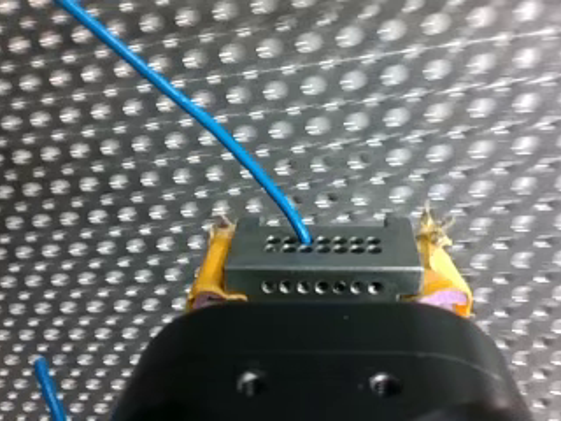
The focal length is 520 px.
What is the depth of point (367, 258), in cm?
11.6
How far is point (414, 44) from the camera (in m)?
0.25
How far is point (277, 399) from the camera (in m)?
0.07
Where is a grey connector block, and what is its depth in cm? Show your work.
Position in the image: (360, 262)
Opposite edges: (227, 258), (419, 258)
Size in the image = 419 - 227 = 192 px
Physical size ≈ 4.3 cm
Distance = focal length * physical size / size in the image = 520 * 4.3 / 192 = 11.6 cm
